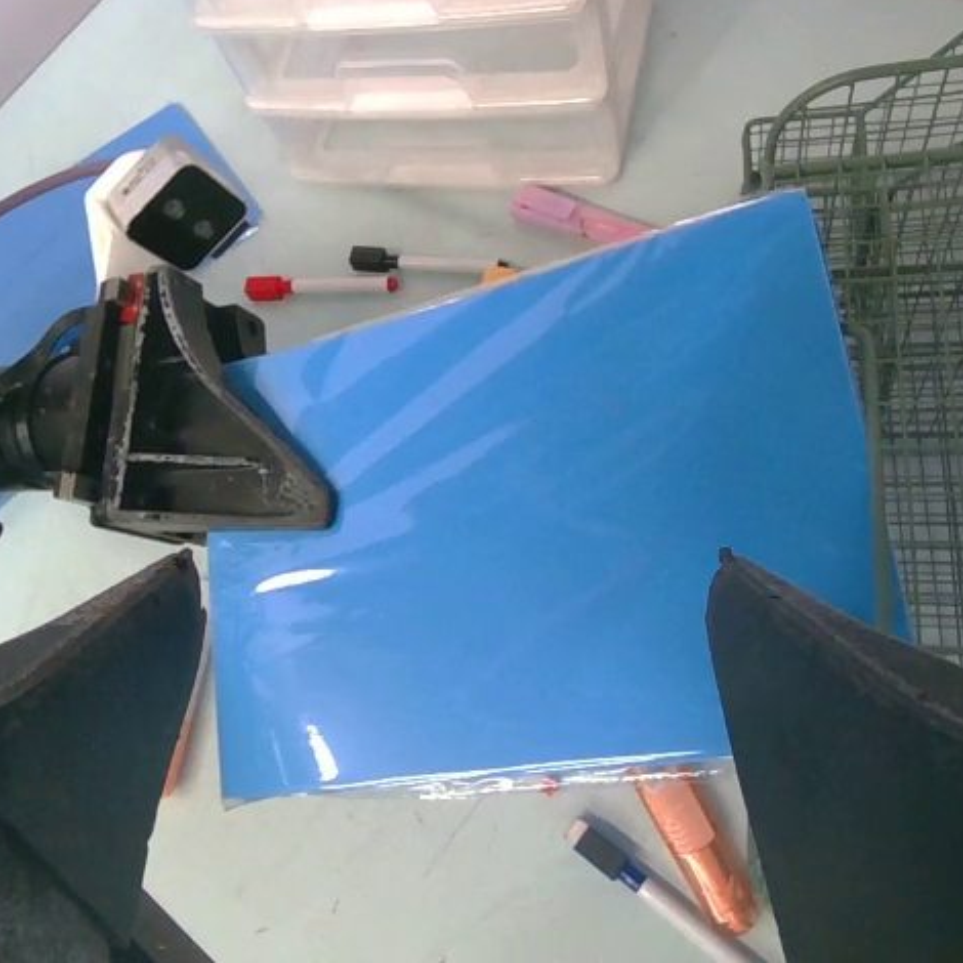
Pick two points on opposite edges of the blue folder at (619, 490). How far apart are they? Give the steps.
Real size ≈ 21.8 cm
Endpoints: (211, 535), (867, 463)
Size in pixels = √((867 − 211)² + (535 − 463)²) = 660 px
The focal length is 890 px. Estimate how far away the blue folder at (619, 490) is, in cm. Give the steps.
Distance from the camera = focal length × real size ÷ size in pixels = 890 × 21.8 ÷ 660 = 29.4 cm
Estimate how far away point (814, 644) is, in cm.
10.5
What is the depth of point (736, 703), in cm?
13.2
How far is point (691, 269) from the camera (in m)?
0.27
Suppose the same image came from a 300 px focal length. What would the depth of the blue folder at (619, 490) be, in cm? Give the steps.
Distance from the camera = focal length × real size ÷ size in pixels = 300 × 21.8 ÷ 660 = 9.9 cm
